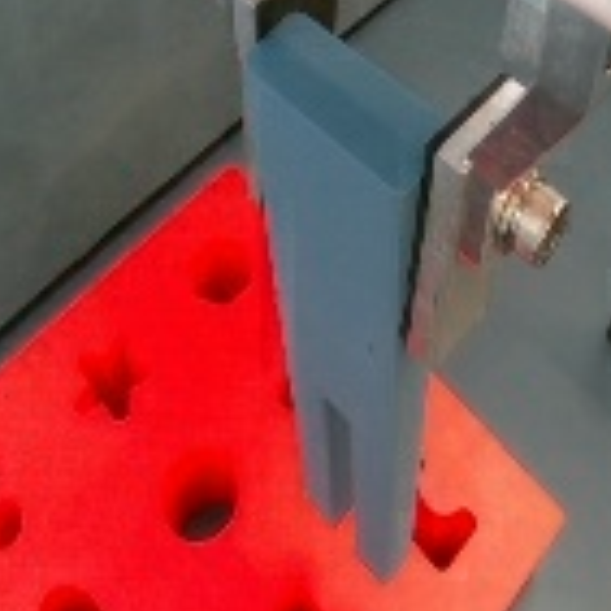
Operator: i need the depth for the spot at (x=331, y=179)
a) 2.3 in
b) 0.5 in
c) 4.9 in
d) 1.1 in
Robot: c
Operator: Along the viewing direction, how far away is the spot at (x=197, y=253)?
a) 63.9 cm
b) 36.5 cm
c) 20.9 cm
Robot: b
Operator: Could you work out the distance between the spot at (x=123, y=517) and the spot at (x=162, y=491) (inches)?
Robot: 0.8 in
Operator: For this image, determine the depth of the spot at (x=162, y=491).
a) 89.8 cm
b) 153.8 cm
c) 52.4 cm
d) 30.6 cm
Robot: d
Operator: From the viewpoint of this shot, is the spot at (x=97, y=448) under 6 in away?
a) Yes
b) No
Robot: b
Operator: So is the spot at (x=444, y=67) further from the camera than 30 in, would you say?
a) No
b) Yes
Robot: a
